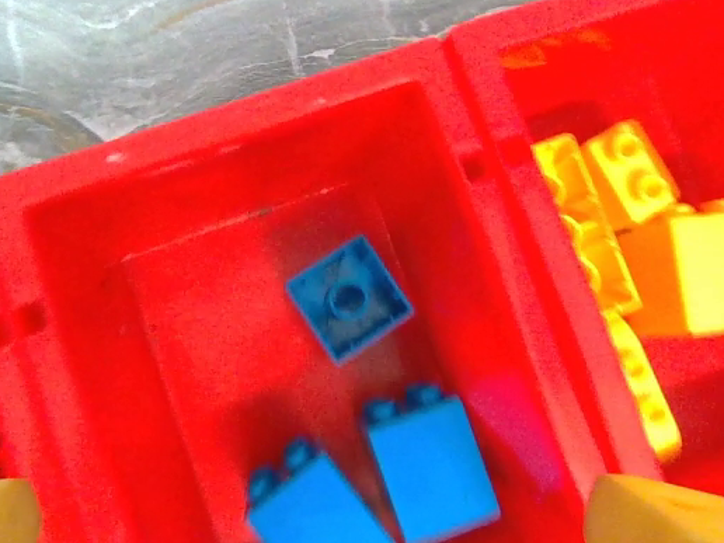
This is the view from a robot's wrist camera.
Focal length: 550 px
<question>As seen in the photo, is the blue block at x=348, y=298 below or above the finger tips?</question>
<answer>Above.</answer>
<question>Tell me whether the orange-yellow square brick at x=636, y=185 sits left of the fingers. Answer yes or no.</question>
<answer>No.</answer>
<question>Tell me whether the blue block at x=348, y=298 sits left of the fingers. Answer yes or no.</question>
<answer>No.</answer>
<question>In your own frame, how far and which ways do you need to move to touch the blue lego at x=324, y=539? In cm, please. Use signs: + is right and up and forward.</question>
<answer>0.5, -6.7, 5.2</answer>
